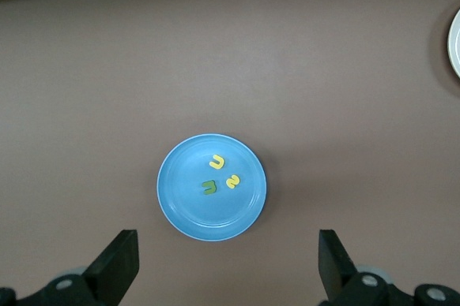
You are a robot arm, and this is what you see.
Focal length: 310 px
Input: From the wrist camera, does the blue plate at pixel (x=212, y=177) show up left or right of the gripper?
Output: Left
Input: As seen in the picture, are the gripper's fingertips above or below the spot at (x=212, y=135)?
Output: Below
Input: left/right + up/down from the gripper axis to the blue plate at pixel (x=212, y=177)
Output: Left 2.3 inches; down 3.2 inches
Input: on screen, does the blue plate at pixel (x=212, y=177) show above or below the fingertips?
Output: Above
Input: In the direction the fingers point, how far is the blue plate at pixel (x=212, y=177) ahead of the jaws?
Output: 15.7 inches
